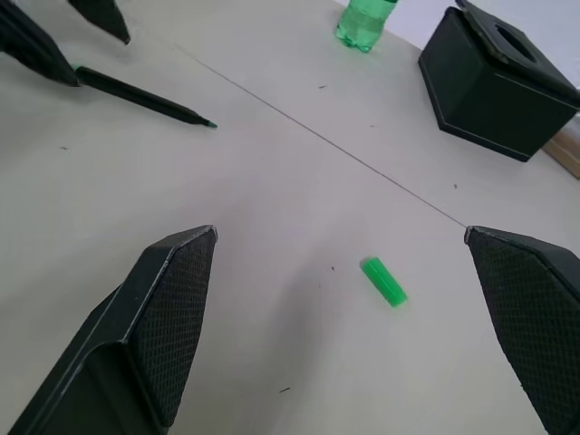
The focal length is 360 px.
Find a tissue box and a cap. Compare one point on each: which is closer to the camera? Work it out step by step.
Tissue box: pixel (494, 86), depth ≈ 38.3 cm
Cap: pixel (382, 282), depth ≈ 21.6 cm
Comparison: 21.6 < 38.3
Closer to the camera: cap
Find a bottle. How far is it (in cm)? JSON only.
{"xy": [362, 22], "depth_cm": 48.3}
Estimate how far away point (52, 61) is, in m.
0.211
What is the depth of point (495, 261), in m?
0.086
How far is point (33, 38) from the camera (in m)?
0.202
